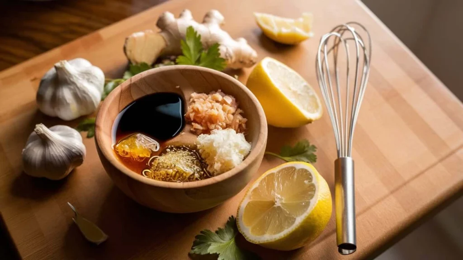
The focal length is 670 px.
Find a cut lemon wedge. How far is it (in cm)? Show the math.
Pixel: (285, 207)
Edge pixels: (243, 235), (325, 181)
Size in the image = √((325 - 243)² + (235 - 181)²) = 98 px
Actual size ≈ 7.0 cm
Distance = focal length × actual size / size in the image = 670 × 7.0 / 98 = 47.9 cm
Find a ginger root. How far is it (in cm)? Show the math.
Pixel: (177, 31)
Edge pixels: (126, 38), (255, 51)
Size in the image = √((255 - 126)² + (51 - 38)²) = 130 px
Actual size ≈ 11.0 cm
Distance = focal length × actual size / size in the image = 670 × 11.0 / 130 = 56.7 cm
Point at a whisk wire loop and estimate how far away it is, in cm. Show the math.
Pixel: (345, 112)
Edge pixels: (345, 23), (345, 253)
Size in the image = 253 - 23 = 230 px
Actual size ≈ 19.3 cm
Distance = focal length × actual size / size in the image = 670 × 19.3 / 230 = 56.2 cm
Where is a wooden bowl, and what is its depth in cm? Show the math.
Pixel: (181, 190)
Edge pixels: (95, 132), (264, 147)
Size in the image = √((264 - 95)² + (147 - 132)²) = 170 px
Actual size ≈ 11.9 cm
Distance = focal length × actual size / size in the image = 670 × 11.9 / 170 = 46.9 cm
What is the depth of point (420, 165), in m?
0.535
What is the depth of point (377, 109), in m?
0.566
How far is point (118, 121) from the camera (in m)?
0.490
